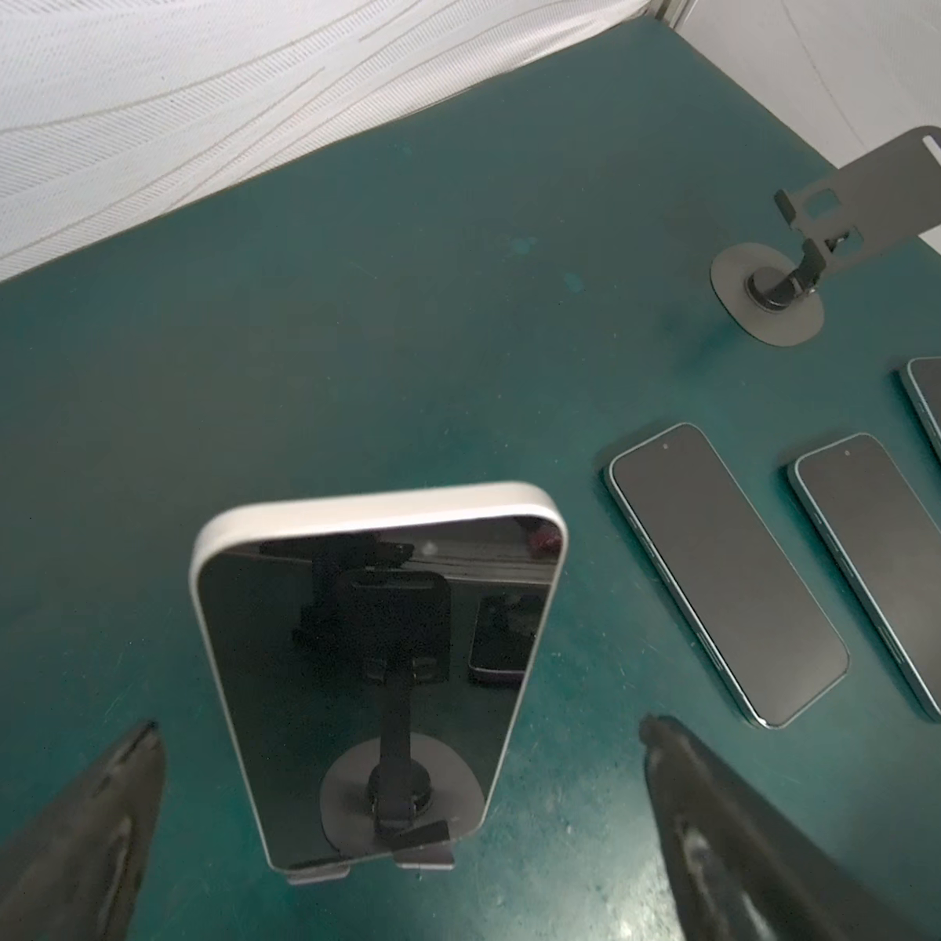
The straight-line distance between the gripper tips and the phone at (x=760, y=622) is 26 centimeters.
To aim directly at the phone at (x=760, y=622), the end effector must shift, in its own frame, down.
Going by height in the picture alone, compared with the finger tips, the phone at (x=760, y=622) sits higher.
